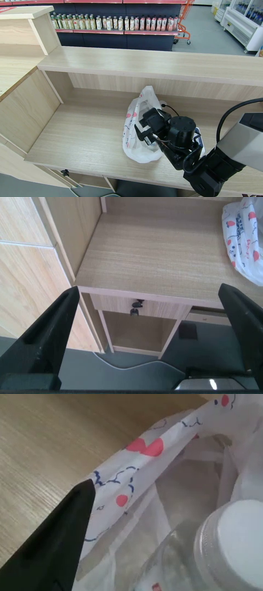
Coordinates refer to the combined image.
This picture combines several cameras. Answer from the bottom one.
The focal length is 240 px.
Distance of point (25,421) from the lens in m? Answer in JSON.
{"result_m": 0.347}
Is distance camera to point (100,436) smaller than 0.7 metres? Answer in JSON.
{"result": true}
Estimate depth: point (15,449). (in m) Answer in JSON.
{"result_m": 0.319}
